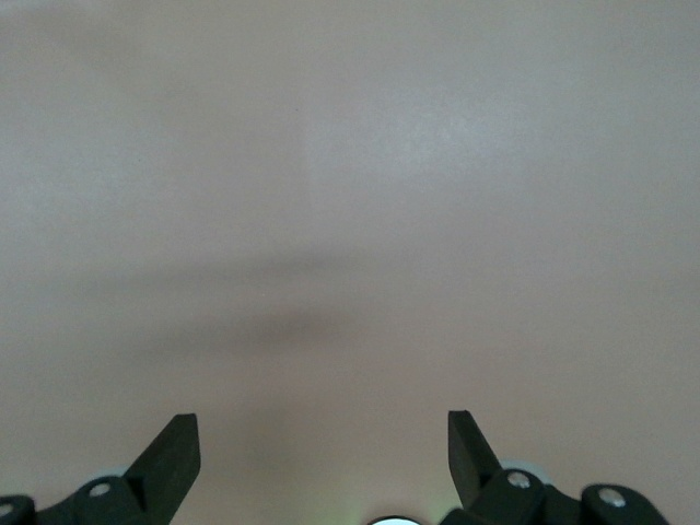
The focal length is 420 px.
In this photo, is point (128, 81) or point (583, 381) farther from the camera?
point (583, 381)

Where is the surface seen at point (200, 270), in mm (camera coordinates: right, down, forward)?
(-232, 10, 647)

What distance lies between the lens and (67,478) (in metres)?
0.719

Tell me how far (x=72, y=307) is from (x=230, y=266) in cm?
26.8

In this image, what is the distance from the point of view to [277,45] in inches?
22.99

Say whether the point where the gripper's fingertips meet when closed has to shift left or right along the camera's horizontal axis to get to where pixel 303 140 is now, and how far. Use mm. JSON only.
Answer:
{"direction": "left", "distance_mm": 59}

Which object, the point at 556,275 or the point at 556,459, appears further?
the point at 556,459

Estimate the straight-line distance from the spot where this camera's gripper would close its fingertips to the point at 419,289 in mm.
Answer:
485

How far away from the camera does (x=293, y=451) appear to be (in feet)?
2.275

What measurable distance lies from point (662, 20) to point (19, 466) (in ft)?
3.930

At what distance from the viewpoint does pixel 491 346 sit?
0.647 metres

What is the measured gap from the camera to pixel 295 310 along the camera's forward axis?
2.136 ft

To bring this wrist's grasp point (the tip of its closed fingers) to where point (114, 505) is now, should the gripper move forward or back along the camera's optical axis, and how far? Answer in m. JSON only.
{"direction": "back", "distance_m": 0.066}

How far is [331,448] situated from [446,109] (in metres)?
0.553

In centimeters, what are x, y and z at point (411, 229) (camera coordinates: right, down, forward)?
(8.7, -5.1, 62.1)

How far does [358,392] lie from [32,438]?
55.9 centimetres

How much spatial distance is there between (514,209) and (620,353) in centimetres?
28.0

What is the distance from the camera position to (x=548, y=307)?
0.632 metres

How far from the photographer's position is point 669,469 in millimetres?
670

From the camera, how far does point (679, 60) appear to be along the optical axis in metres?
0.564

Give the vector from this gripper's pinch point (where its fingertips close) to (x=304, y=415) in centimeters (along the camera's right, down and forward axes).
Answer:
(-6.7, 18.4, 51.8)

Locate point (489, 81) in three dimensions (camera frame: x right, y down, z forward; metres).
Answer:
(0.189, -0.252, 0.580)

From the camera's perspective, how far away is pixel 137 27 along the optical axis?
58.7cm

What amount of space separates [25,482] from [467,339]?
2.582ft
